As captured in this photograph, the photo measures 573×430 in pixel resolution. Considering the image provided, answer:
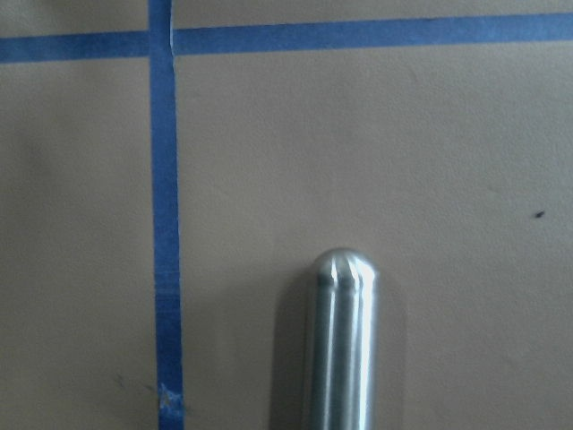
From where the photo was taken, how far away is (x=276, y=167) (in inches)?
6.04

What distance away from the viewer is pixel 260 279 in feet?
0.506

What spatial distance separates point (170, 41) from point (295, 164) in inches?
2.57

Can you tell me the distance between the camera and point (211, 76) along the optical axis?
0.154 meters

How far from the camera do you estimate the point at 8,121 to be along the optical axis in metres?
0.158

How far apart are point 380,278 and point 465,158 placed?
53 mm

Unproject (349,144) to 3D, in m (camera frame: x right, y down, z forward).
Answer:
(0.023, -0.027, 0.152)

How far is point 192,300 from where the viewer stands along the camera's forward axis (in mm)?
155

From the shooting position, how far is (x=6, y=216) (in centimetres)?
15.8

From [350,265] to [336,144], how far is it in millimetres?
45

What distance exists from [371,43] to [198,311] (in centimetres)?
11.7

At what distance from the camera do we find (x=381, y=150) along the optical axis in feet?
0.497

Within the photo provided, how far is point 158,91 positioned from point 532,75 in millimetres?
136

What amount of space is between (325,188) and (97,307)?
3.81 inches

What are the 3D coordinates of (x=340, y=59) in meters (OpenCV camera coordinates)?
(0.020, -0.058, 0.152)

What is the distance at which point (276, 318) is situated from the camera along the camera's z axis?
0.154 meters

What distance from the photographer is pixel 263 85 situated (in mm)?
153

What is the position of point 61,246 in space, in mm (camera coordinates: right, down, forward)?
(-85, 11, 157)
